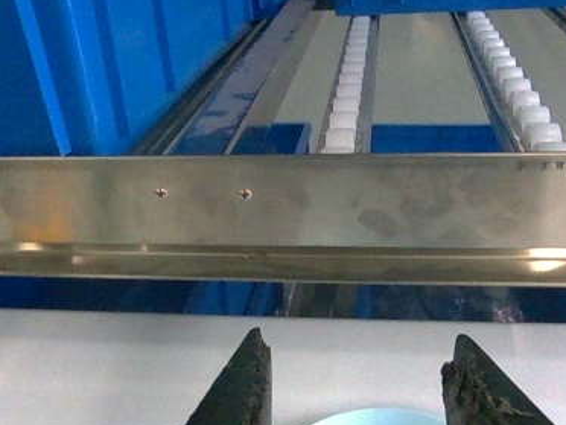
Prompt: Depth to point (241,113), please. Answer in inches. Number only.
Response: 17.5

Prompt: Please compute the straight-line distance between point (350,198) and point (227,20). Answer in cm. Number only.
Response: 36.4

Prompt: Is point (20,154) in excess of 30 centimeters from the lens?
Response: Yes.

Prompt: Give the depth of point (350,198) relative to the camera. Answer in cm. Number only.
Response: 37.6

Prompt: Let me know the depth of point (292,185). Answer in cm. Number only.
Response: 37.8

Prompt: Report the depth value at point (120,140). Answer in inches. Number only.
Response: 16.7

